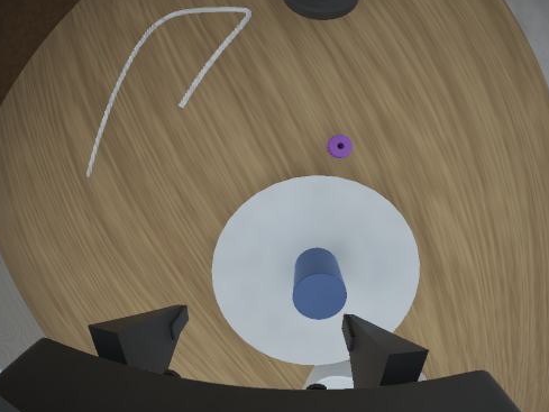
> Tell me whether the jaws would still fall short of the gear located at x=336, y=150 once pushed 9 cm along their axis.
Yes.
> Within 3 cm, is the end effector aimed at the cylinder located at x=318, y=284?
No.
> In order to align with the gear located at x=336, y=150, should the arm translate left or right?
right
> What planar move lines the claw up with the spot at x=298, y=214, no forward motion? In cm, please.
1.7 right, then 1.1 up
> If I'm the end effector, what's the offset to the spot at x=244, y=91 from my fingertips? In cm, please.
3.9 left, then 14.3 up, then 18.5 forward
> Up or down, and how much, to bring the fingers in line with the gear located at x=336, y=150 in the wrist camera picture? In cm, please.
7.6 up
